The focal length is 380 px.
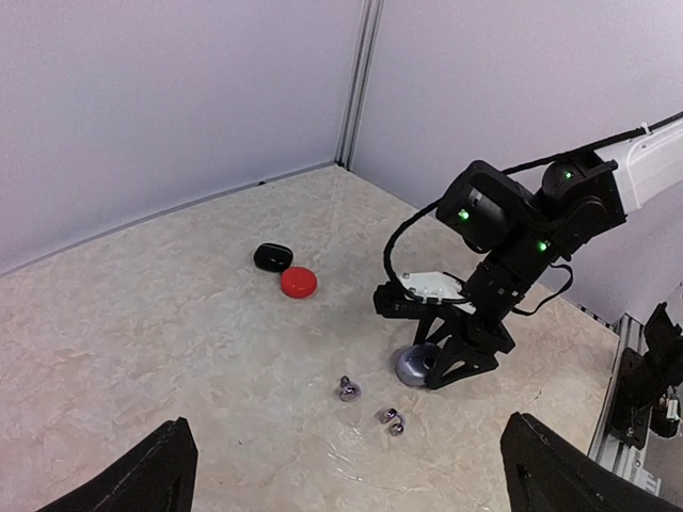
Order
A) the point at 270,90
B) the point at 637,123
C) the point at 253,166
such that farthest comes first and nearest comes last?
the point at 253,166, the point at 270,90, the point at 637,123

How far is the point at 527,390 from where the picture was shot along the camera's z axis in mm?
418

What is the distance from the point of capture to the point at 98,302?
414 millimetres

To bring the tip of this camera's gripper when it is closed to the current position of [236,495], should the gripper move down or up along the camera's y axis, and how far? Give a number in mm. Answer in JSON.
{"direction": "down", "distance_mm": 157}

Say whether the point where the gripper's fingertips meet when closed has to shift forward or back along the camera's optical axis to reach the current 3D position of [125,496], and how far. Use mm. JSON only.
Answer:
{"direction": "back", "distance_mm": 36}

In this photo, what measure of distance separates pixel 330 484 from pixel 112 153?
1.795ft

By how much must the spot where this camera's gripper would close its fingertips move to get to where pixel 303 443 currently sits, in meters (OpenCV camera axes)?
(-0.039, 0.128, 0.236)

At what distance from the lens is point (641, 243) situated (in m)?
0.526

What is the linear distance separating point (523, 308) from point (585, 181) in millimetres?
325

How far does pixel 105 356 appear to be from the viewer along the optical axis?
0.355 meters

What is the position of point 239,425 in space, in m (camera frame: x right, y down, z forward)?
(-0.100, 0.163, 0.332)

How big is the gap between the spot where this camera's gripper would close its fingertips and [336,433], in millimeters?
279

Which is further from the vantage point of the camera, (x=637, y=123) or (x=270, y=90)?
(x=270, y=90)

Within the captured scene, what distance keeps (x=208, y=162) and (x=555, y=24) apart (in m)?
0.679

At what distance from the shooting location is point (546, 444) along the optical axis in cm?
7.2

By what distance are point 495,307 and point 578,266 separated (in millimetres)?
416

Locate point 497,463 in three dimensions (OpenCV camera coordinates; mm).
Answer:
(163, 217, 333)

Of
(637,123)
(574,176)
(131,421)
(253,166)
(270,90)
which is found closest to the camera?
(574,176)

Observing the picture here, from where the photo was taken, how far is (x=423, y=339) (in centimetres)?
41.6

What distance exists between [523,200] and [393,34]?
1.987 feet

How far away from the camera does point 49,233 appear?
473mm

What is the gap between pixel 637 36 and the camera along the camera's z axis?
0.406 meters

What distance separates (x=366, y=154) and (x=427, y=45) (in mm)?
307

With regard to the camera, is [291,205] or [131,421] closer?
[131,421]

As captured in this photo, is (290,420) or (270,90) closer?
(290,420)

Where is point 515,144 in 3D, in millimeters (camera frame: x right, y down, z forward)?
(327, -212, 641)

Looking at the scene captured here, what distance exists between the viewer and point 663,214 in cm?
48.2
